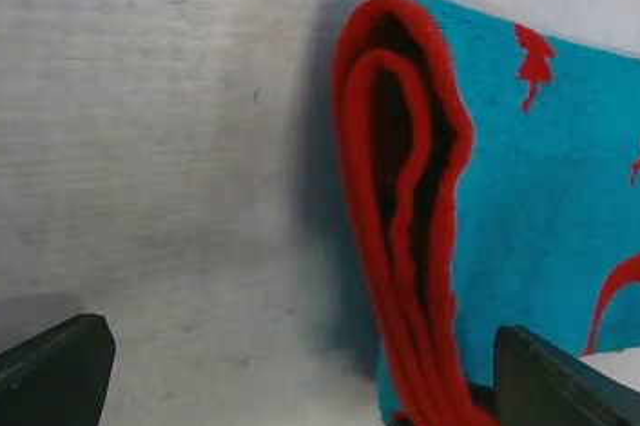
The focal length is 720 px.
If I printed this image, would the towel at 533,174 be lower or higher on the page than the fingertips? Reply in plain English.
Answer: The towel at 533,174 is higher in the image.
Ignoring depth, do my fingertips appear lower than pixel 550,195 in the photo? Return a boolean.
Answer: True.
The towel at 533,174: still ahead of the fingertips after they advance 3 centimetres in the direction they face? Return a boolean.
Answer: True
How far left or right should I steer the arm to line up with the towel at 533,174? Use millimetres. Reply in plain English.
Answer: Centering the tool tip on the towel at 533,174 calls for a sideways translation of 65 millimetres to the right.
